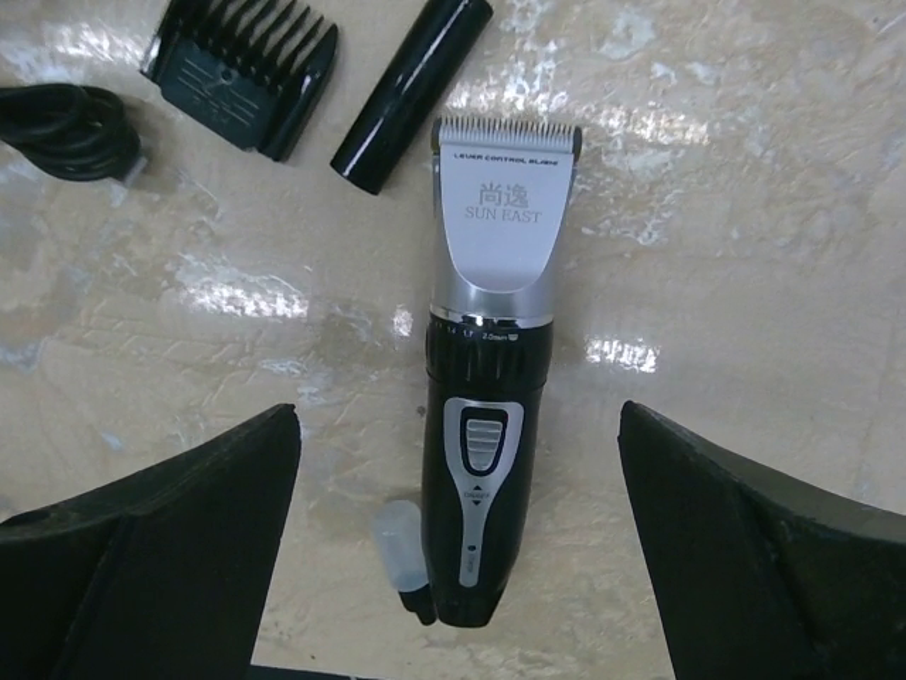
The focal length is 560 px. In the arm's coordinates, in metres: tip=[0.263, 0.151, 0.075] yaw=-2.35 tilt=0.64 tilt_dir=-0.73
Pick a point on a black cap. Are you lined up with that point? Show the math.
Black cap: pixel (448, 27)
Going straight down, the gripper lands at: (462, 393)
Offset right in the picture ≈ -0.005 m
Offset up in the picture ≈ 0.106 m
Picture right, in the arm's axes = (cos(yaw), sin(yaw)) = (cos(-2.35), sin(-2.35)) = (-0.703, -0.711)
Picture up, in the arm's axes = (-sin(yaw), cos(yaw)) = (0.711, -0.703)
Move = offset right × picture right + offset up × picture up = -0.005 × (-0.703, -0.711) + 0.106 × (0.711, -0.703) = (0.079, -0.071) m
Goal = tip + move = (0.263, 0.151) + (0.079, -0.071) = (0.342, 0.080) m
Length of the move = √(0.079² + (-0.071)²) = 0.106 m
Lined up (within 0.02 m)? 0.106 ≥ 0.02, so no
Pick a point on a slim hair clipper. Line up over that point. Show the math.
Slim hair clipper: pixel (501, 173)
Going straight down, the gripper lands at: (462, 393)
Offset right in the picture ≈ 0.011 m
Offset up in the picture ≈ 0.064 m
Picture right, in the arm's axes = (cos(yaw), sin(yaw)) = (cos(-2.35), sin(-2.35)) = (-0.703, -0.711)
Picture up, in the arm's axes = (-sin(yaw), cos(yaw)) = (0.711, -0.703)
Move = offset right × picture right + offset up × picture up = 0.011 × (-0.703, -0.711) + 0.064 × (0.711, -0.703) = (0.038, -0.053) m
Goal = tip + move = (0.263, 0.151) + (0.038, -0.053) = (0.301, 0.098) m
Length of the move = √(0.038² + (-0.053)²) = 0.065 m
Lined up before the move (within 0.02 m)? 0.065 ≥ 0.02, so no
